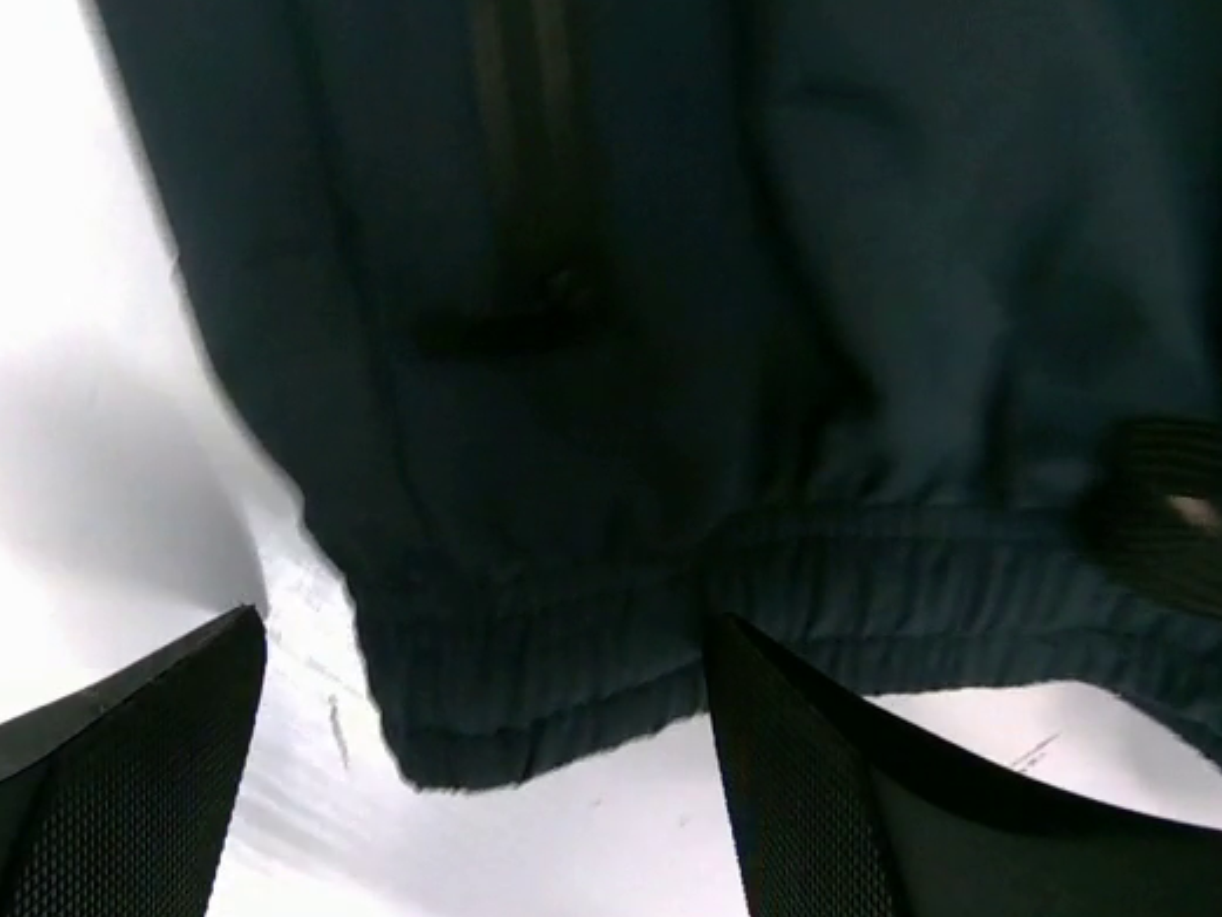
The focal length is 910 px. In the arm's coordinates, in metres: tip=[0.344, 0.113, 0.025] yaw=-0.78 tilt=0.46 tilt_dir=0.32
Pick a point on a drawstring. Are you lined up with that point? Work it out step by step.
Drawstring: pixel (1162, 531)
Spot straight below the gripper: (465, 606)
Offset right in the picture ≈ 0.119 m
Offset up in the picture ≈ 0.012 m
Picture right, in the arm's axes = (cos(yaw), sin(yaw)) = (cos(-0.78), sin(-0.78)) = (0.711, -0.703)
Picture up, in the arm's axes = (-sin(yaw), cos(yaw)) = (0.703, 0.711)
Move = offset right × picture right + offset up × picture up = 0.119 × (0.711, -0.703) + 0.012 × (0.703, 0.711) = (0.093, -0.075) m
Target = tip + move = (0.344, 0.113) + (0.093, -0.075) = (0.437, 0.038) m
Length of the move = √(0.093² + (-0.075)²) = 0.119 m
Lined up (within 0.02 m)? 0.119 ≥ 0.02, so no
